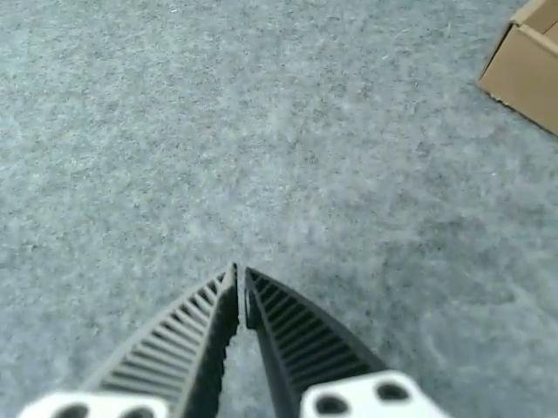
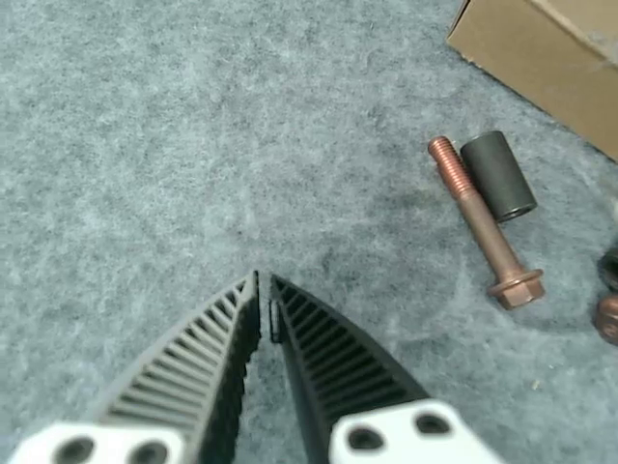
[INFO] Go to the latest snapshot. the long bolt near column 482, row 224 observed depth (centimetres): 17.1
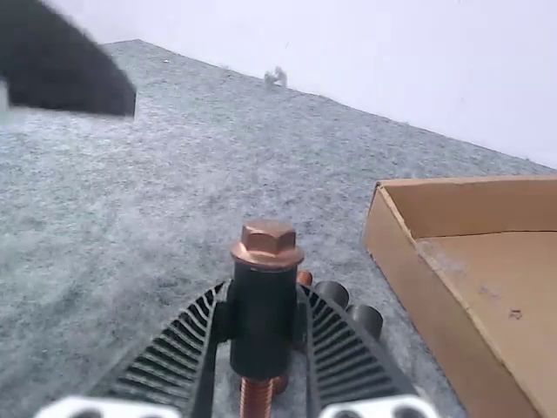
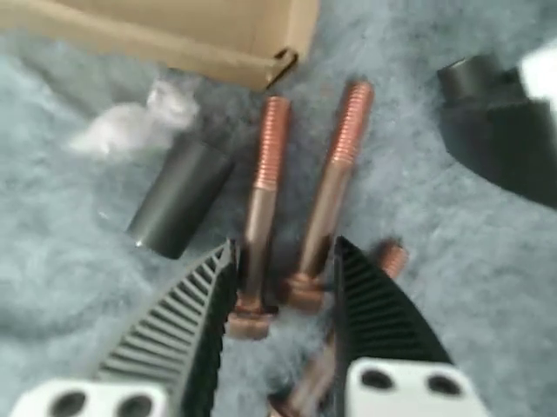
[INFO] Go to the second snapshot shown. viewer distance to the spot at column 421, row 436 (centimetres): 7.2
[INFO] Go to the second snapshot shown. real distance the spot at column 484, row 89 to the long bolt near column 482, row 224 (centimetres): 7.8
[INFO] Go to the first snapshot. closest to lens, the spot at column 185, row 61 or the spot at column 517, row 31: spot at column 517, row 31
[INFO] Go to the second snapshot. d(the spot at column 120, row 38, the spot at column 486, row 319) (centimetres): 20.2
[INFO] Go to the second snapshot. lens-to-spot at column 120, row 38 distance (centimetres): 20.4
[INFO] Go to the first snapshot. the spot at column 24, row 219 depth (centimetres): 20.7
